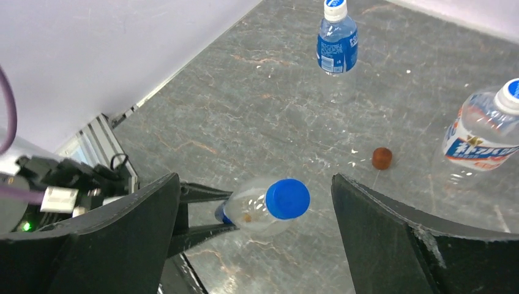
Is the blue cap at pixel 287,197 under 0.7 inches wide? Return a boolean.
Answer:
false
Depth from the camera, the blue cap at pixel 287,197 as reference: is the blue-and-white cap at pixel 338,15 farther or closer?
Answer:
farther
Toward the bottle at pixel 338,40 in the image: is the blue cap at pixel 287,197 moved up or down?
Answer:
up
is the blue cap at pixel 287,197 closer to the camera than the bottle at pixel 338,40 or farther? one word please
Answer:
closer
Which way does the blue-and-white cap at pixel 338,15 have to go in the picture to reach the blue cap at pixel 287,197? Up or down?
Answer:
down
